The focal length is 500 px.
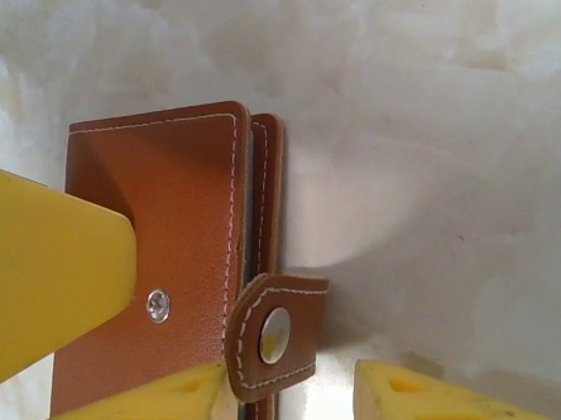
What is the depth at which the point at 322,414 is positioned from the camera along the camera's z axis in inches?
4.80

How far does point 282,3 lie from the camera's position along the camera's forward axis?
0.439 ft

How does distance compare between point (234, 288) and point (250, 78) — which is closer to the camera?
point (234, 288)

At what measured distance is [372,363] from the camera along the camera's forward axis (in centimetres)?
8.8

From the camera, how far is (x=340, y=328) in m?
0.120

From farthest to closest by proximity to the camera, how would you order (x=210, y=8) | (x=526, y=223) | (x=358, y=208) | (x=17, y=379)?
(x=17, y=379) > (x=210, y=8) > (x=358, y=208) > (x=526, y=223)

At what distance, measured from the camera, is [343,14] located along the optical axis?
0.123 metres

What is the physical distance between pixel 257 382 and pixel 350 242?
0.041 m

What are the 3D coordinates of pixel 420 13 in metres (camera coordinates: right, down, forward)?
(0.032, -0.046, 0.113)

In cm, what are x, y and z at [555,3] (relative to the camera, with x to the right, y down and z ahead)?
(5.6, -4.2, 9.7)

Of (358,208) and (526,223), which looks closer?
(526,223)

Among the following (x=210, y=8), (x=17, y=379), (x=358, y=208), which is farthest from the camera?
(x=17, y=379)

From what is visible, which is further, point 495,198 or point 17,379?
point 17,379

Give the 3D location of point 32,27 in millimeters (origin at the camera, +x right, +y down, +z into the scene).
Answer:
(-100, -74, 199)

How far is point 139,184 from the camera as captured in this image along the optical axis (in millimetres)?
138

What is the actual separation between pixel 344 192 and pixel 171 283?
0.164 ft

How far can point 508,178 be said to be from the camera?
10.1 cm

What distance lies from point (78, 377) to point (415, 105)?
121mm

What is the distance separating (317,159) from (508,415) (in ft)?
0.243

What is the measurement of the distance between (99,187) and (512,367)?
0.118 m

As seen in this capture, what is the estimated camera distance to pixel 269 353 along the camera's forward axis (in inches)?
3.85

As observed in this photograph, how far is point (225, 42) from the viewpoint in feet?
0.473

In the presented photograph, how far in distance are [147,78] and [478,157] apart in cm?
10.7
